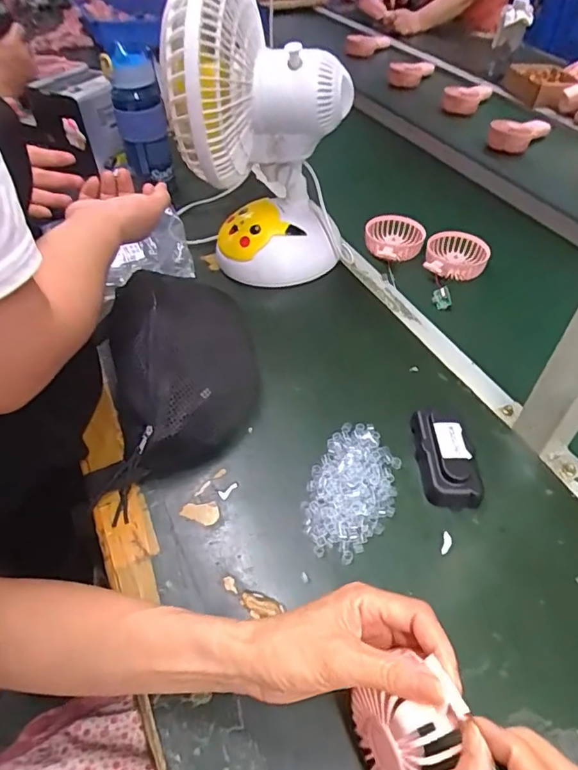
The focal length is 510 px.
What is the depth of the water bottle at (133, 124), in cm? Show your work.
Edges: (118, 42), (156, 182)
Physical size ~ 22.5 cm
Apparent size = sqrt((156 - 118)**2 + (182 - 42)**2) = 145 px
Depth = focal length * physical size / apparent size = 510 * 22.5 / 145 = 79.1 cm
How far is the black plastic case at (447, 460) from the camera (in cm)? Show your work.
Edges: (431, 410), (456, 510)
Physical size ~ 9.8 cm
Apparent size = sqrt((456 - 431)**2 + (510 - 410)**2) = 103 px
Depth = focal length * physical size / apparent size = 510 * 9.8 / 103 = 48.5 cm
